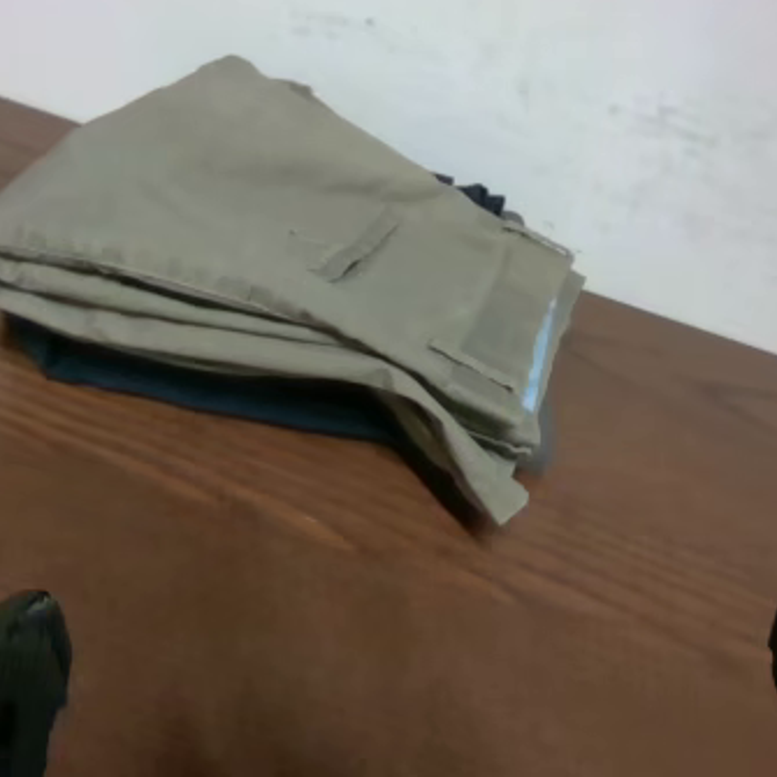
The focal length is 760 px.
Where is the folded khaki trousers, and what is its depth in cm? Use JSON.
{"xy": [277, 267], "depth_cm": 34.0}
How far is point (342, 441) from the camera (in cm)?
37.3
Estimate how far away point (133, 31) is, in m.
0.556
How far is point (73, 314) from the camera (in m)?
0.327
